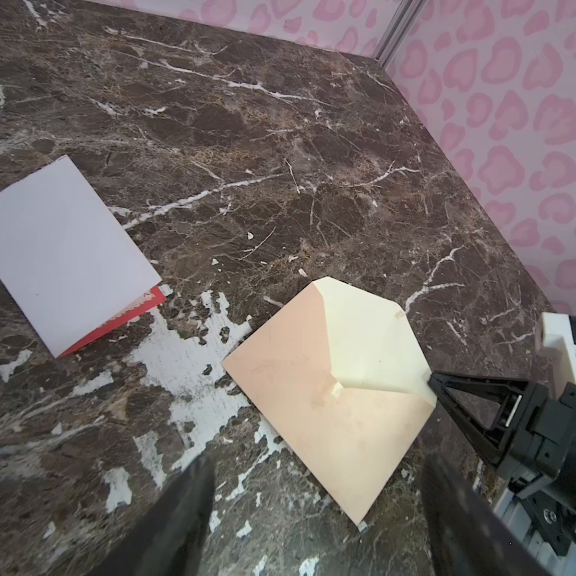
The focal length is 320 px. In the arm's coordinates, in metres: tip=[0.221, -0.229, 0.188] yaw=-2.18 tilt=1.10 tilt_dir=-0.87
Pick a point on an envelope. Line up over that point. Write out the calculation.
Envelope: at (330, 368)
Going straight down, the gripper lands at: (199, 496)
Offset right in the image: about 0.083 m
Offset up in the image: about 0.086 m
Image right, in the arm's axes = (cos(yaw), sin(yaw)) = (cos(-2.18), sin(-2.18)) = (-0.572, -0.820)
Image up, in the arm's axes = (-sin(yaw), cos(yaw)) = (0.820, -0.572)
Move = offset right * image right + offset up * image up = 0.083 * (-0.572, -0.820) + 0.086 * (0.820, -0.572) = (0.023, -0.117) m
Goal = tip + move = (0.221, -0.229) + (0.023, -0.117) = (0.244, -0.346) m
Distance to move = sqrt(0.023^2 + (-0.117)^2) = 0.119 m
Already lined up (within 0.02 m)? 0.119 >= 0.02, so no
